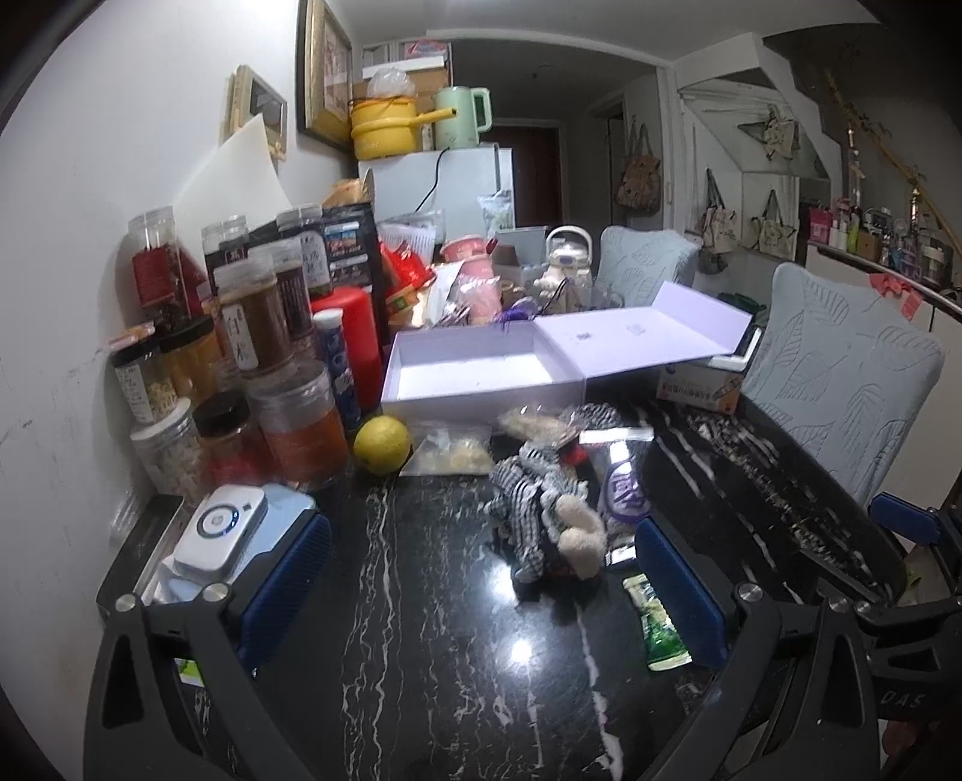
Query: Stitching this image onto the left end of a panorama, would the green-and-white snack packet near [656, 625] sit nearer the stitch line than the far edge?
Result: Yes
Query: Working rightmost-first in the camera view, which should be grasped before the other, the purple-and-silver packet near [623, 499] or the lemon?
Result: The purple-and-silver packet
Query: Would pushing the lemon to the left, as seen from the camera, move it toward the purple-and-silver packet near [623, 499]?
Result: No
